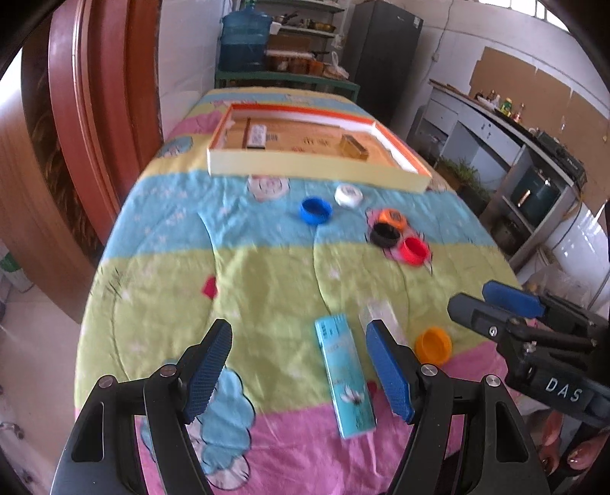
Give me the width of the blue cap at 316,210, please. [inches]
Looks like 1.2 in.

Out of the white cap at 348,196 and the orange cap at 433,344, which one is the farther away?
The white cap is further away.

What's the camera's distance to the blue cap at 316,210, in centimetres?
22.9 cm.

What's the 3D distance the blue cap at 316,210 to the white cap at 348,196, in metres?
Around 0.042 m.

